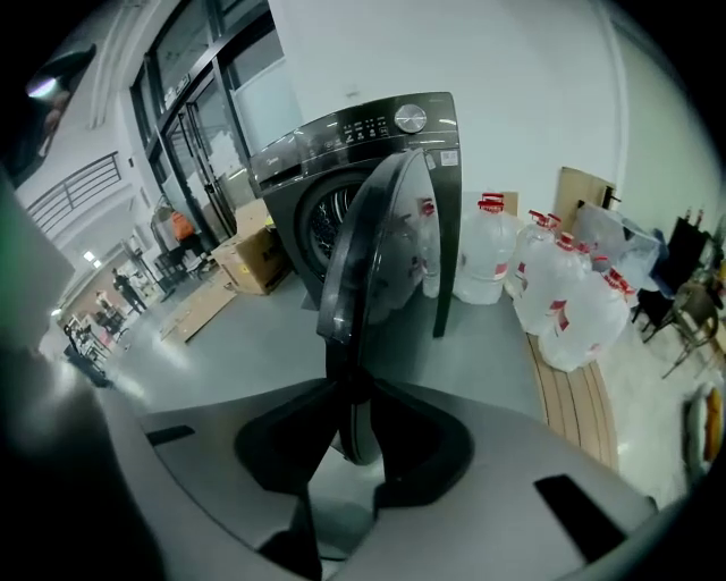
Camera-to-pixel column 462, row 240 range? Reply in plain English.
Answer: The camera is 671 millimetres from pixel column 462, row 240.
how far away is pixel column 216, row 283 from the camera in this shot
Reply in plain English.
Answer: Around 1734 millimetres.
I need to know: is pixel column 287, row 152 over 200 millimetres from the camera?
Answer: Yep.
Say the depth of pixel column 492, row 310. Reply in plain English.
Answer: 709 millimetres, roughly.
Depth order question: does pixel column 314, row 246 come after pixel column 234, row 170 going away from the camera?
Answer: Nope.
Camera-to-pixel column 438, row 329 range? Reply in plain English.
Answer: About 629 millimetres.
